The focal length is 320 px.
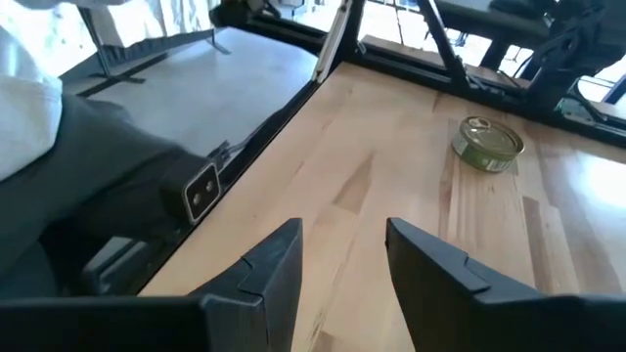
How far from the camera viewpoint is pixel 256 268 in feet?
0.225

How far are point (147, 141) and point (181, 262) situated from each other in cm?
35.1

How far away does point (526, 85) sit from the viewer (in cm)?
57.8

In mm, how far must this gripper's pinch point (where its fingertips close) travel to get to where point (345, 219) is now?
218

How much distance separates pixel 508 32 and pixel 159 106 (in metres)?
1.722

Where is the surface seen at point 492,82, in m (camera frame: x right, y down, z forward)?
(0.316, -0.174, 0.578)

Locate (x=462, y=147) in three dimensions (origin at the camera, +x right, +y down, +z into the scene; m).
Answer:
(0.192, -0.041, 0.428)

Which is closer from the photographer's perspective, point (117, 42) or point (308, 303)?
point (308, 303)

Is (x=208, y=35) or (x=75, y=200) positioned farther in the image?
(x=208, y=35)

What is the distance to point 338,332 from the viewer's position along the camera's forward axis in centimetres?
24.3

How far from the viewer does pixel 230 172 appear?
0.346 m

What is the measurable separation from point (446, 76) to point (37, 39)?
1.960 meters

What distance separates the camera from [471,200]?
376 mm

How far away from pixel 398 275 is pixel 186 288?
0.209m

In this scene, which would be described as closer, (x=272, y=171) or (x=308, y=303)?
(x=308, y=303)

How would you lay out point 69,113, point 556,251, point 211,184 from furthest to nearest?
point 69,113
point 556,251
point 211,184

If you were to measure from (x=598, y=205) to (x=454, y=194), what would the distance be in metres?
0.200

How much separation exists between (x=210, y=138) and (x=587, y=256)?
1609 millimetres

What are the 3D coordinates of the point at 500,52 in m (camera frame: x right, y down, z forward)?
(0.480, -0.334, 0.838)

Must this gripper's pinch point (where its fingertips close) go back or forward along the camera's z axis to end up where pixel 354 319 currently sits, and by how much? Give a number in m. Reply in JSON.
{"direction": "forward", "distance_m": 0.143}

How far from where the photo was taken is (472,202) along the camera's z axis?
37.3cm

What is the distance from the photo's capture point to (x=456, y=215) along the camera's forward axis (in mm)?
354

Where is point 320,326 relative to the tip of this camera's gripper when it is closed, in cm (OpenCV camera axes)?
(-1.0, 9.6, 13.5)

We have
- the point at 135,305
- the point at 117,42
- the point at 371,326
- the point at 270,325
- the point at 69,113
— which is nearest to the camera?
the point at 135,305

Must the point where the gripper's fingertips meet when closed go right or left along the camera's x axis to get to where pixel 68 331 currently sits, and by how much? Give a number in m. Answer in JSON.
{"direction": "left", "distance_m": 0.038}

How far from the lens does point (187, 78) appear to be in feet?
6.773

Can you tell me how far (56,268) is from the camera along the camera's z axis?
51.8cm
